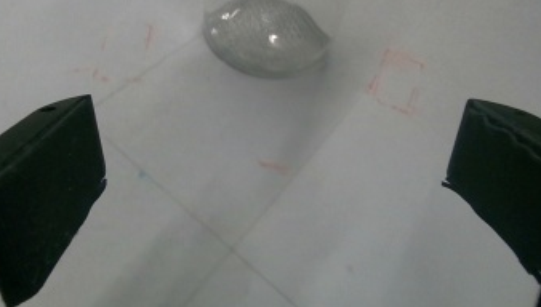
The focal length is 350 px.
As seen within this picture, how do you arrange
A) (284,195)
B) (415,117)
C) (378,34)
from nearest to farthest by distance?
(284,195) → (415,117) → (378,34)

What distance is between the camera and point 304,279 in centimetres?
13.6

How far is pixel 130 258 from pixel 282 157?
3.02 inches

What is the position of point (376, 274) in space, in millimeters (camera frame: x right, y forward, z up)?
(42, 142, -48)

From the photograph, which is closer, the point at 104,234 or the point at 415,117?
the point at 104,234

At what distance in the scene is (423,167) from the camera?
0.569 ft

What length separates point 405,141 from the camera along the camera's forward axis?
0.589 ft

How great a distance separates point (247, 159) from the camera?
0.521ft

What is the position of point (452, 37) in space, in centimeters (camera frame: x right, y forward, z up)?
(11.9, 23.0, 7.6)

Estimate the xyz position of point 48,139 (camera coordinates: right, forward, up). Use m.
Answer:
(-0.043, 0.065, 0.003)

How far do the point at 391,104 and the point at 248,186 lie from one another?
0.307ft

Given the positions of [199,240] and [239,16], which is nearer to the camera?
[199,240]

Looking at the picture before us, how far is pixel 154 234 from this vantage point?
0.135 m

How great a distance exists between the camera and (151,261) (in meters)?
0.129

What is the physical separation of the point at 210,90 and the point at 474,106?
125 mm

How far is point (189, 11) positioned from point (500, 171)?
0.602ft

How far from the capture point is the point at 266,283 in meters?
0.133

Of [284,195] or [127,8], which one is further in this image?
[127,8]

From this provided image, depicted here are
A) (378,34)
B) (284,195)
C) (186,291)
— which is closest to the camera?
(186,291)

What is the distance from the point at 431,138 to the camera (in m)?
0.184

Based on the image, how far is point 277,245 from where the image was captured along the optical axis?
14.1 centimetres

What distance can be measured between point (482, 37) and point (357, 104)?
0.119 m

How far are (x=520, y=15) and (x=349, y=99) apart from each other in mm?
172
